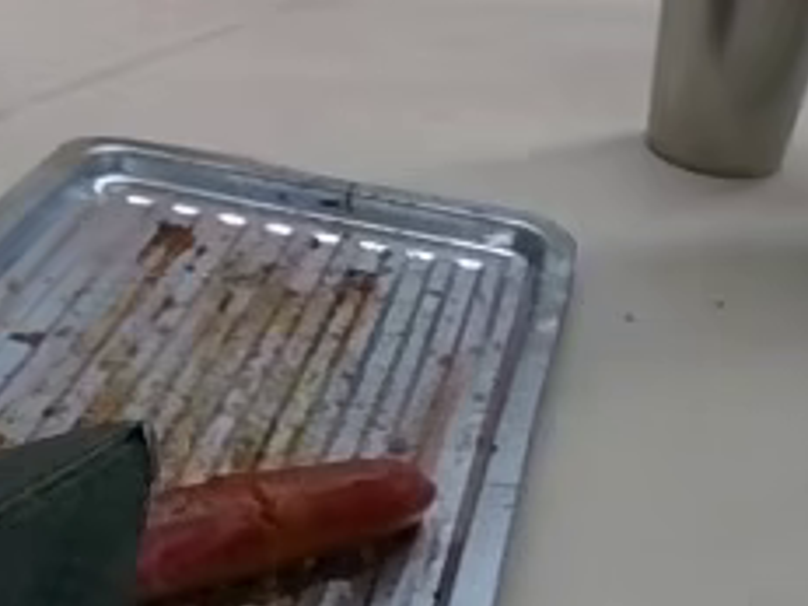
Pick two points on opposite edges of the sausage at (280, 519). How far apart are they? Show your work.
True size ≈ 1.6 cm
Endpoints: (269, 475), (293, 566)
Size in pixels = √((293 − 269)² + (566 − 475)²) = 94 px
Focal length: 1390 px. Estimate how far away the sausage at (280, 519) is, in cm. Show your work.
Depth = focal length × true size ÷ size in pixels = 1390 × 1.6 ÷ 94 = 23.7 cm
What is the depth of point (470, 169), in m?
0.429
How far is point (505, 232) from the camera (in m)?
0.368
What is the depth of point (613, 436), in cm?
30.9
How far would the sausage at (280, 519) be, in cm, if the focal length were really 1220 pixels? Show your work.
Depth = focal length × true size ÷ size in pixels = 1220 × 1.6 ÷ 94 = 20.8 cm
